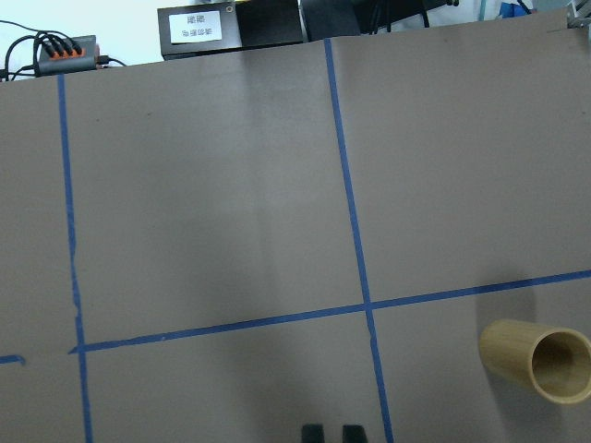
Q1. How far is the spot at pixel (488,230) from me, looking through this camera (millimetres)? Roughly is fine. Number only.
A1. 613

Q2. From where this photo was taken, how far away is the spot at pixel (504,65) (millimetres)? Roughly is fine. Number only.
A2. 642

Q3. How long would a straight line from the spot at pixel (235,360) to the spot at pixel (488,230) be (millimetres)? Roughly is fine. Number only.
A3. 402

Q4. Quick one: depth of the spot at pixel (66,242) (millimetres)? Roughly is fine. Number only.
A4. 602

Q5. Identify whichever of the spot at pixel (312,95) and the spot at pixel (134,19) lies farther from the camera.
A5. spot at pixel (134,19)

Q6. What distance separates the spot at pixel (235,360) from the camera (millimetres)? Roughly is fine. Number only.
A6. 587

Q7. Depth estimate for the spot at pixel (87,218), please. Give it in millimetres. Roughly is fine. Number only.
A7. 606

